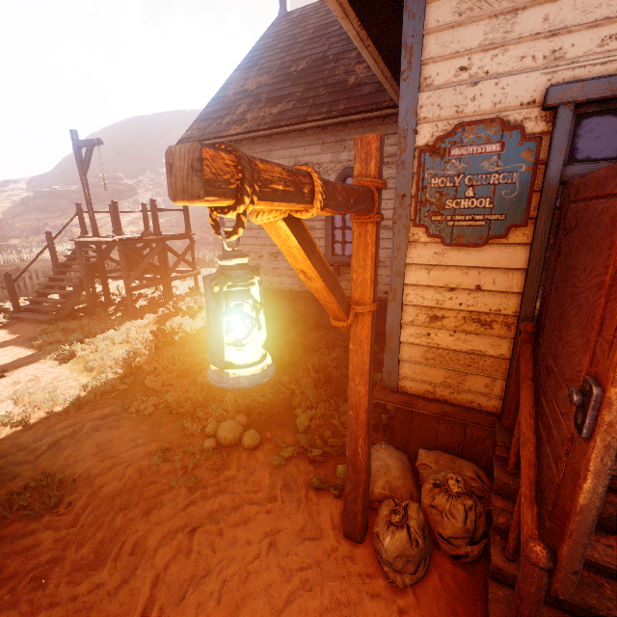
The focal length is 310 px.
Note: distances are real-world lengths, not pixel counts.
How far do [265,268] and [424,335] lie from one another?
6.29m

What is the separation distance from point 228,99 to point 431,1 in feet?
26.4

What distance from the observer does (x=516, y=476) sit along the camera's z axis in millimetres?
2555

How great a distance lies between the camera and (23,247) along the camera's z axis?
31516mm

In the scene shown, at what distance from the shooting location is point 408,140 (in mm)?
2832

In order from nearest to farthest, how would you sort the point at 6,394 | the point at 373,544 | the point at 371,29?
the point at 373,544 → the point at 371,29 → the point at 6,394

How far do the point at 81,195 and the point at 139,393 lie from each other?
5343 cm

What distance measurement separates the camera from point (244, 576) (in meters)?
2.62

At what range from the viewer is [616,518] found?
2219 mm

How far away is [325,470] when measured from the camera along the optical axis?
12.1 feet

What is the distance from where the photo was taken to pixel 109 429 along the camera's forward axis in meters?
4.48

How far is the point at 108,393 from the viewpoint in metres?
5.41

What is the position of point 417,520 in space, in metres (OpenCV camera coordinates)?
(0.90, 1.73, 2.53)

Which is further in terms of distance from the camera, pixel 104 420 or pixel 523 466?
pixel 104 420

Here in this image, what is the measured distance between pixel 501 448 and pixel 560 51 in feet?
10.3

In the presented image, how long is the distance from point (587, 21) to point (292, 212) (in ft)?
8.83

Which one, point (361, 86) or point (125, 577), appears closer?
point (125, 577)

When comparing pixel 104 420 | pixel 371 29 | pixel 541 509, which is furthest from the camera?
pixel 104 420

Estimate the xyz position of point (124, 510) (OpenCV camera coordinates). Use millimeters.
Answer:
(-1913, 2103, 3213)

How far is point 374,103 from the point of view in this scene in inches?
241

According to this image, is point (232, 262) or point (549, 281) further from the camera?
point (549, 281)

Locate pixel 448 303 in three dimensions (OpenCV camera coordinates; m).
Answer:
(1.39, -0.05, 3.05)

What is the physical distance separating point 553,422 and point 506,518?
1.01 metres
